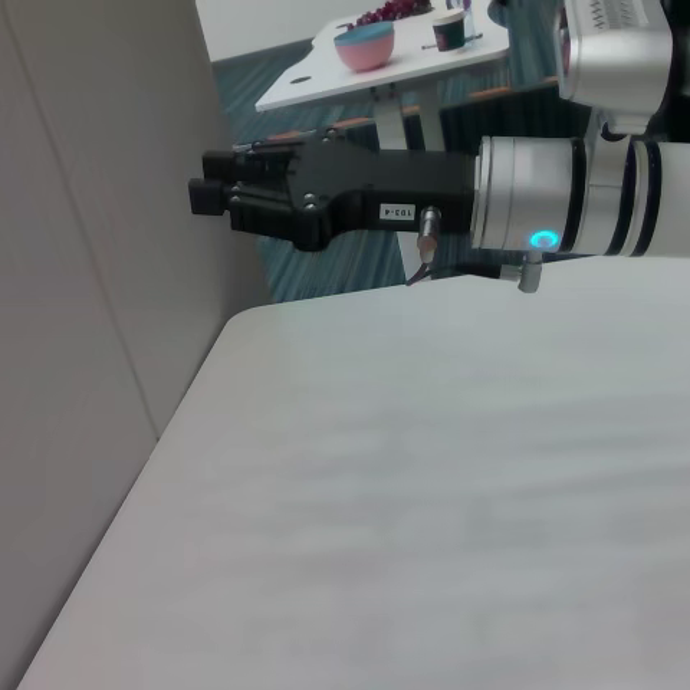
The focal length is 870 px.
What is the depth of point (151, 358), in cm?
66.7
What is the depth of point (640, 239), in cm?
39.8
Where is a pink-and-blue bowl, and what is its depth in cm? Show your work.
Location: (362, 48)
Edges: (338, 54), (392, 42)
Apparent span = sqrt((392 - 338)^2 + (54 - 42)^2) = 55 px
Physical span: about 11.3 cm
Distance = focal length * physical span / apparent span = 870 * 11.3 / 55 = 178.7 cm
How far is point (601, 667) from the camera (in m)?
0.387
